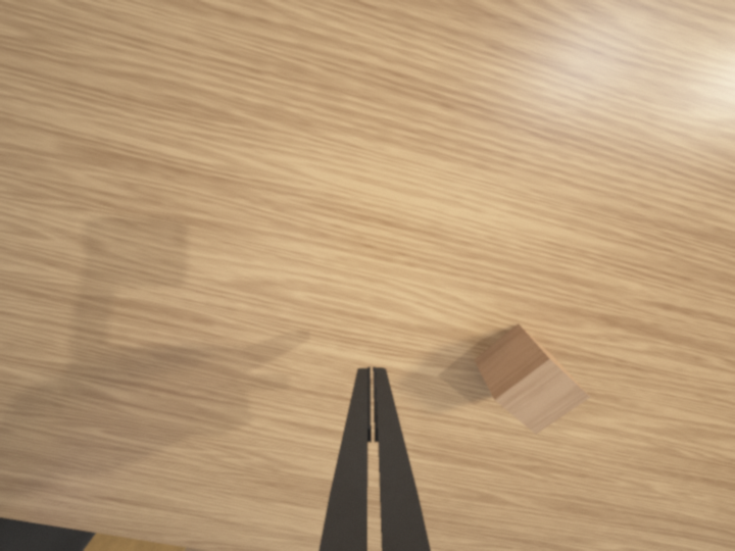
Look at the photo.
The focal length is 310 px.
**Work out how far the spot at [81, 474] is from the camera's viewpoint. Roughly is fine.**
About 209 millimeters.

**Looking from the camera, how much further away is the spot at [146, 394] than the spot at [618, 55]? Roughly is fine.**
Close to 62 millimeters.

**Along the viewing direction, how far away is the spot at [509, 60]? Roughly is fine.**
The camera is 124 millimeters from the spot at [509, 60].

**From the camera, how far is the spot at [303, 211]? Roughly is fine.**
Close to 145 millimeters.

**Verify: the spot at [571, 418] has smaller depth from the camera than the spot at [444, 231].**
Nope.

**What's the distance between the spot at [509, 60] and the spot at [146, 394]? Roughly is fine.**
About 251 millimeters, straight-line.

